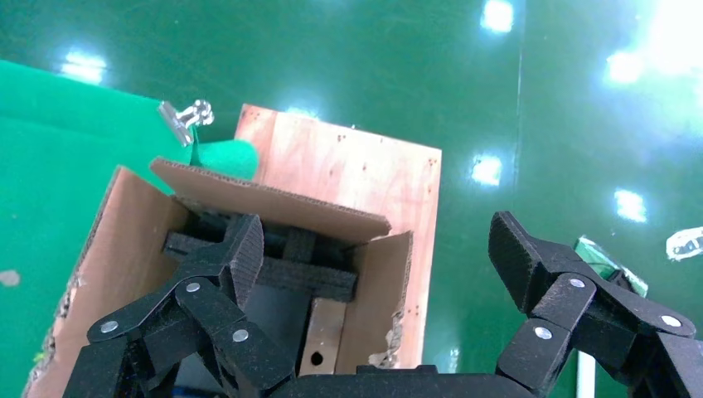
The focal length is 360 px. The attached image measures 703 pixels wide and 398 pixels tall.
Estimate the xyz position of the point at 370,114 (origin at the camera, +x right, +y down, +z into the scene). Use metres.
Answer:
(0.026, -0.141, 0.574)

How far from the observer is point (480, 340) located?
562mm

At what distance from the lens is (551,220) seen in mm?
611

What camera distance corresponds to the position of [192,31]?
0.540 m

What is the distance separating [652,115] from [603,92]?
0.365 feet

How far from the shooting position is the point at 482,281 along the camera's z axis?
22.65 inches

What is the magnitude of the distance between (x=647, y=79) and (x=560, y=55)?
19.0 centimetres

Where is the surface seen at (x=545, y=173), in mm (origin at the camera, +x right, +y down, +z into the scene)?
(329, -51, 619)

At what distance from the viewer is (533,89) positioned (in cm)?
63.6

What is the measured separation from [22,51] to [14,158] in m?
0.150

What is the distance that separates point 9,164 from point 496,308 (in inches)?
28.41

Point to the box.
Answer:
(326, 336)

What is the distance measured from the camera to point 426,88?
1.963ft

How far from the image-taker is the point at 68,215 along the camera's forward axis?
0.476 meters

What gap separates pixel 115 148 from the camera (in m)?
0.500
